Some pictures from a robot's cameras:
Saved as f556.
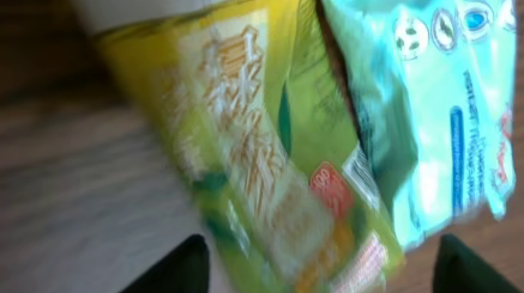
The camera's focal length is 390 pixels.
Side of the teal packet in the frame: right.
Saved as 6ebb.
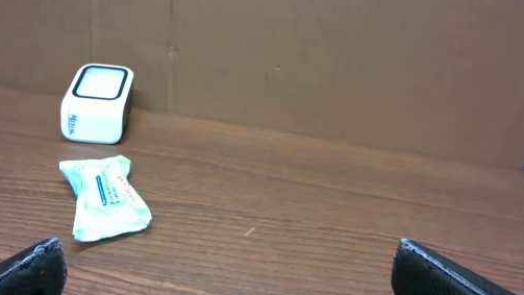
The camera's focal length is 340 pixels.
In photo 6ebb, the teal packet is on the left.
